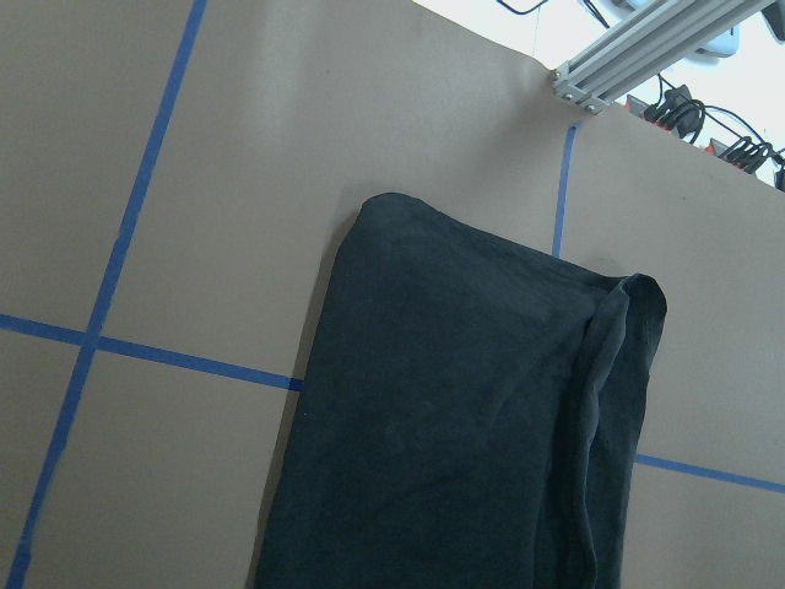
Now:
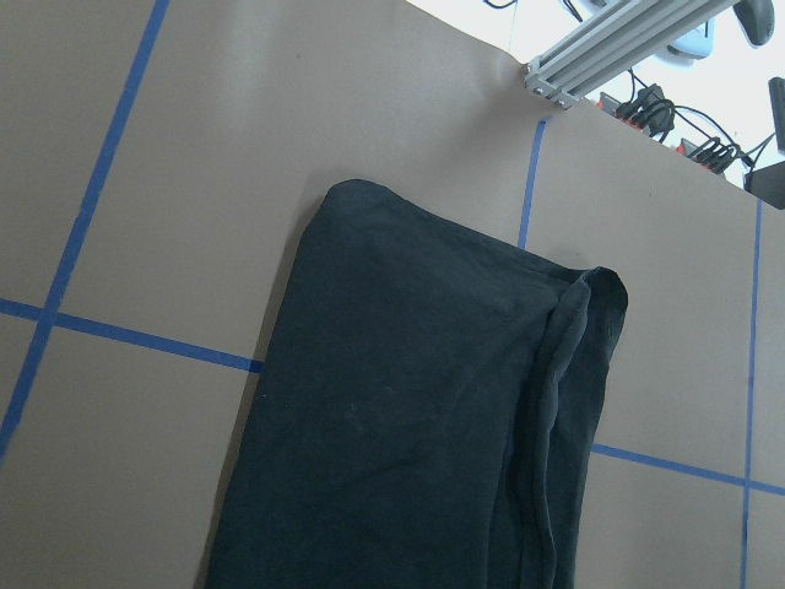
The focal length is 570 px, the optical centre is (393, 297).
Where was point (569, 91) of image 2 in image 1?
[599, 96]
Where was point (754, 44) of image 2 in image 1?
[780, 40]
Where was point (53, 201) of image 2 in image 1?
[92, 225]
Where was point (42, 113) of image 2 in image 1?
[80, 138]
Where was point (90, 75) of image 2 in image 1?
[125, 98]
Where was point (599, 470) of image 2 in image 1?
[643, 481]
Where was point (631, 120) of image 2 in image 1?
[659, 122]
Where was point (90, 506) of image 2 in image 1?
[135, 530]
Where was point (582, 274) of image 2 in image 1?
[619, 281]
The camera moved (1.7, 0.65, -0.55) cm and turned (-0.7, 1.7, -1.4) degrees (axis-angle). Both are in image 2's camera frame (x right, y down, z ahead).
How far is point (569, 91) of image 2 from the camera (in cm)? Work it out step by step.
Match in image 1: (599, 96)
Lens distortion: small
Corrected for the turn = (599, 96) rotated by (0.7, -1.7, 1.4) degrees = (586, 95)
Shift in x = 586 - 569 = 17 px
Pixels from centre = 586 - 393 = 193 px
Depth = (focal length * move right - pixels from centre * move ahead) / shift = (570 * 1.7 - 193 * (-0.55)) / 17 = (969 - (-106.15)) / 17 = 1075.15 / 17 = 63.2 cm
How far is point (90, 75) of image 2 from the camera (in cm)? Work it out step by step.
Match in image 1: (125, 98)
Lens distortion: small
Corrected for the turn = (125, 98) rotated by (0.7, -1.7, 1.4) degrees = (108, 80)
Shift in x = 108 - 90 = 18 px
Pixels from centre = 108 - 393 = -285 px
Depth = (focal length * move right - pixels from centre * move ahead) / shift = (570 * 1.7 - (-285) * (-0.55)) / 18 = (969 - 156.75) / 18 = 812.25 / 18 = 45.1 cm
